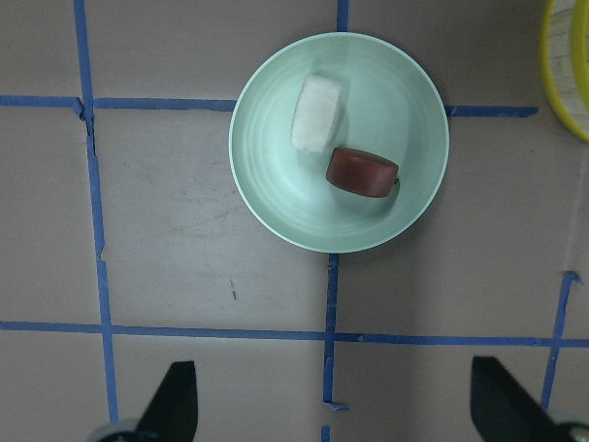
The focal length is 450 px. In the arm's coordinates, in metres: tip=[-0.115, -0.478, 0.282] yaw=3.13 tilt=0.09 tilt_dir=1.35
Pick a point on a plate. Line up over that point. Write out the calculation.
Plate: pixel (393, 116)
Where the gripper would land: (315, 209)
Error right in the picture ≈ 0.074 m
Error up in the picture ≈ 0.089 m
Picture right, in the arm's axes = (cos(yaw), sin(yaw)) = (cos(3.13), sin(3.13)) = (-1.000, 0.012)
Picture up, in the arm's axes = (-sin(yaw), cos(yaw)) = (-0.012, -1.000)
Move = error right * picture right + error up * picture up = 0.074 * (-1.000, 0.012) + 0.089 * (-0.012, -1.000) = (-0.075, -0.088) m
New position = tip + move = (-0.115, -0.478) + (-0.075, -0.088) = (-0.190, -0.566) m
Length of the move = sqrt((-0.075)^2 + (-0.088)^2) = 0.116 m
Lined up to begin with (within 0.02 m)? 0.116 >= 0.02, so no
